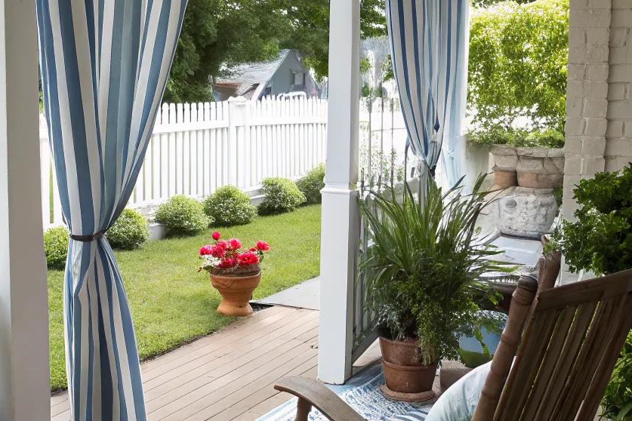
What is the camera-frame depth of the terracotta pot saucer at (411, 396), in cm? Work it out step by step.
Edges: (379, 387), (435, 396)
Actual size across the view ≈ 26.2 cm
Size in the image = √((435 − 379)² + (396 − 387)²) = 57 px
Focal length ≈ 930 px
Depth = focal length × actual size / size in the image = 930 × 26.2 / 57 = 427.5 cm
